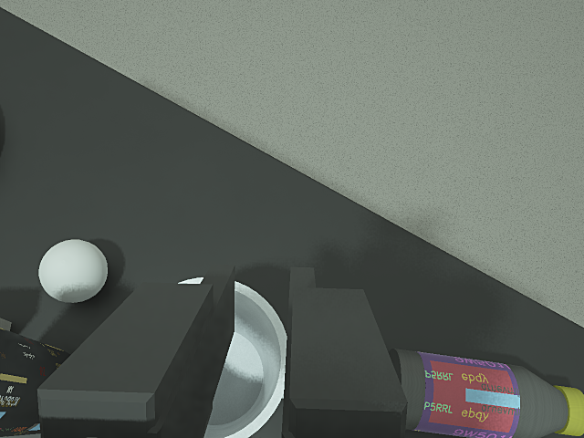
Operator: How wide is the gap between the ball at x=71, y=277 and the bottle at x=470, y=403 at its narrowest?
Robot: 201 mm
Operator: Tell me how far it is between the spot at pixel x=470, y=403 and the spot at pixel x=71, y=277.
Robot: 261 mm
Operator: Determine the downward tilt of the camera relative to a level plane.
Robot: 68°
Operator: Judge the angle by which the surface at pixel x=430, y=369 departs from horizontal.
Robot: 29°
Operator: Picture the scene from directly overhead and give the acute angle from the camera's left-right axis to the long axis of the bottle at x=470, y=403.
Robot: 7°
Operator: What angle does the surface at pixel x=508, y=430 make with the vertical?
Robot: 43°
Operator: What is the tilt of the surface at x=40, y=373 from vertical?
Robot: 0°
